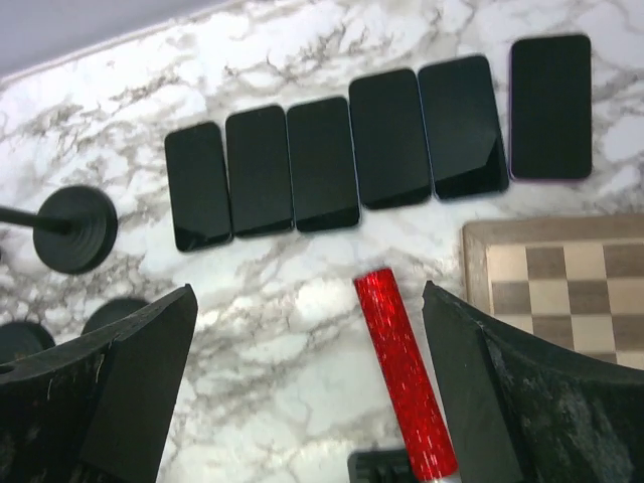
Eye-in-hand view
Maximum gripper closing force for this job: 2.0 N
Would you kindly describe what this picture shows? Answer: A gripper's two dark fingers are held over a white marble-patterned surface with a row of black phone-like rectangles, a sparkly red stick-like object, part of a checkered board and some round black objects.
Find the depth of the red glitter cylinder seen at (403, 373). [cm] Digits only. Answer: 34.7
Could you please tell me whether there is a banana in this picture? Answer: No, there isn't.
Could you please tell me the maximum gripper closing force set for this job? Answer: 2.0 N
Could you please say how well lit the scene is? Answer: It is brightly lit.
